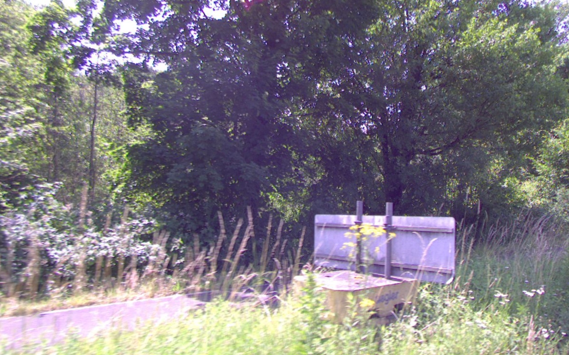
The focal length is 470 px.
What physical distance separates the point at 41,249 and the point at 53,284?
621 mm

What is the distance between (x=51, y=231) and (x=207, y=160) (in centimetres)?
396

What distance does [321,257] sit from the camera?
18.8 ft

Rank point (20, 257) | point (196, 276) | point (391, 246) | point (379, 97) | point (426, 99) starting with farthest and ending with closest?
point (426, 99) → point (379, 97) → point (196, 276) → point (20, 257) → point (391, 246)

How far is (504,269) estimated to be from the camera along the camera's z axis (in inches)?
251

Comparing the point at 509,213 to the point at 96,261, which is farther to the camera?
the point at 509,213

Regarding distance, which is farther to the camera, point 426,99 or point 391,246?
point 426,99

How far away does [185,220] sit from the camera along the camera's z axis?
10400 mm

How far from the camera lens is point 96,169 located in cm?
2411

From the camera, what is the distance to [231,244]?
10.6 m

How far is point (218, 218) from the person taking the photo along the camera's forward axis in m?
11.1

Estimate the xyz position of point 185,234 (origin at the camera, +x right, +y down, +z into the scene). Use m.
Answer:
(-2.23, 1.24, 10.95)

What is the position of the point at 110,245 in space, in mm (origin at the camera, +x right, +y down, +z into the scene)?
(-3087, 1185, 8711)

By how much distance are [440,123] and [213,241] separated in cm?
787

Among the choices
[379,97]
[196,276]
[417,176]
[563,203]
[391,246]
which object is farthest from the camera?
[563,203]

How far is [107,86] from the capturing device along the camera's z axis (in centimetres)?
1187

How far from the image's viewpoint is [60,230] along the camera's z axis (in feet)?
32.3

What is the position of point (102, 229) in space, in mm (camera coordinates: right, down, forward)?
(-3424, 955, 9273)

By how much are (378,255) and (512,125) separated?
1258cm

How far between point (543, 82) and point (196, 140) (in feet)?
35.4

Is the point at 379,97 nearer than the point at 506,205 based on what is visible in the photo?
Yes

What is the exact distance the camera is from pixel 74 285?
8.27 m

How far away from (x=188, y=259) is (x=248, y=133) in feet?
11.6
